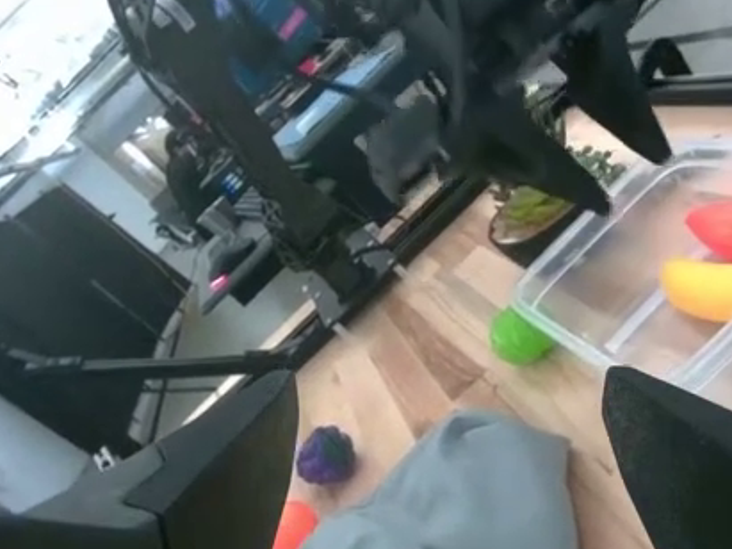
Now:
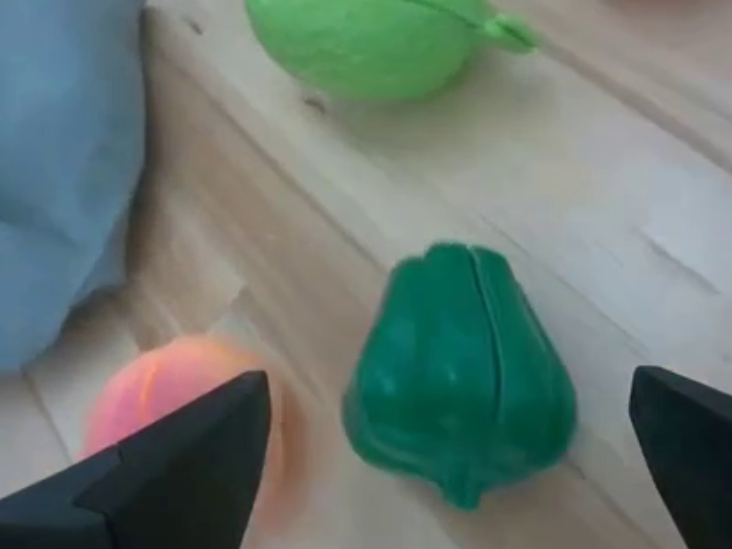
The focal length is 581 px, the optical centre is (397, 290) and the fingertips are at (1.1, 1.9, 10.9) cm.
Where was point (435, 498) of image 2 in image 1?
out of view
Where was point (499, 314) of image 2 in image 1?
out of view
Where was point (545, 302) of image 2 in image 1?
out of view
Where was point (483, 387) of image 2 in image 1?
out of view
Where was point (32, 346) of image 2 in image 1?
out of view
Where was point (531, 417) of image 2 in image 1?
out of view
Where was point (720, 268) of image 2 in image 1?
out of view
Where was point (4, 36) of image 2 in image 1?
[496, 473]
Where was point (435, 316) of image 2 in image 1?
out of view
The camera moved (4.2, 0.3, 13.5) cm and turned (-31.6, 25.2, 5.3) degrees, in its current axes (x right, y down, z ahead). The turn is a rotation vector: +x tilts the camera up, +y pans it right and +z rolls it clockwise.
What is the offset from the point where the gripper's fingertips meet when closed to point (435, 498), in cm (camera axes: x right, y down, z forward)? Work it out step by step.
Same point in image 1: out of view, so can't triangulate
Depth by eye ≈ 14.6 cm
Right of the camera = (x − centre x) × depth / focal length = (435 − 397) × 14.6 / 581 = 1.0 cm
Down from the camera = (y − centre y) × depth / focal length = (498 − 290) × 14.6 / 581 = 5.2 cm
From the fingertips = (right, down, depth) − fingertips = (1.0, 5.2, 14.6) − (1.1, 1.9, 10.9) = (-0.1, 3.3, 3.7) cm
Would closing now pinch that exact spot? no
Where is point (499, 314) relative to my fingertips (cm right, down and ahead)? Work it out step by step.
Same point in image 1: out of view, so can't triangulate
Depth by eye ≈ 12.0 cm
Right of the camera = (x − centre x) × depth / focal length = (499 − 397) × 12.0 / 581 = 2.1 cm
Down from the camera = (y − centre y) × depth / focal length = (314 − 290) × 12.0 / 581 = 0.5 cm
From the fingertips = (right, down, depth) − fingertips = (2.1, 0.5, 12.0) − (1.1, 1.9, 10.9) = (1.0, -1.4, 1.1) cm
Would closing now pinch that exact spot? maybe
